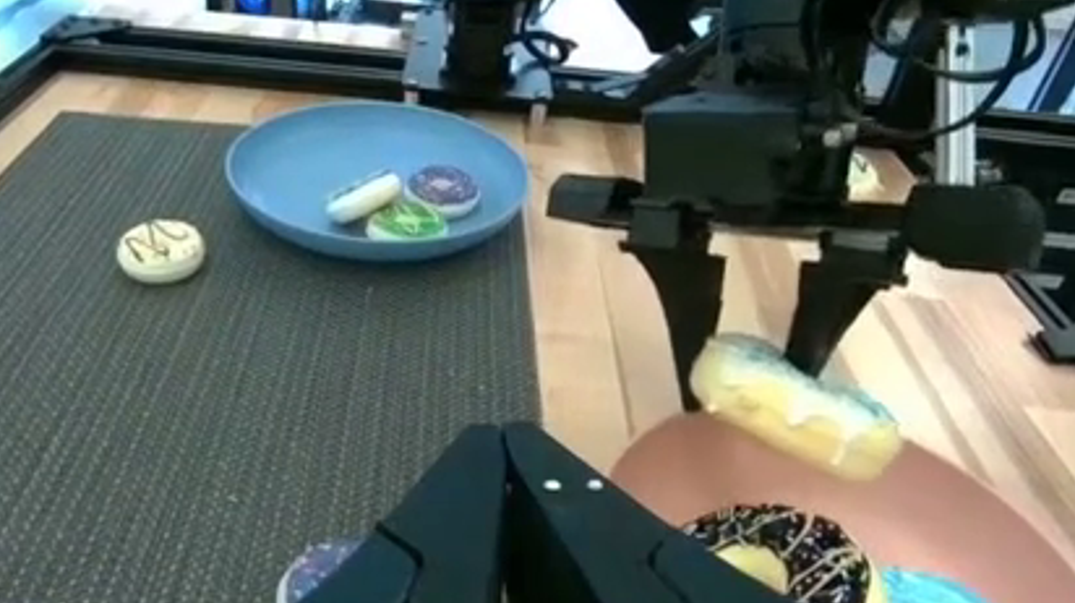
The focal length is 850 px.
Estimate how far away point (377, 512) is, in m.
0.362
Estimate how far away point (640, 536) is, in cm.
7.3
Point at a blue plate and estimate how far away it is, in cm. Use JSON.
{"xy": [322, 144], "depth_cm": 63.0}
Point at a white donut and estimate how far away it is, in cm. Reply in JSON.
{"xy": [157, 249], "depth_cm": 48.8}
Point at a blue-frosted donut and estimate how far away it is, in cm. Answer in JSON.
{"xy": [935, 601], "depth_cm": 30.4}
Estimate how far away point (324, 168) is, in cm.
61.3
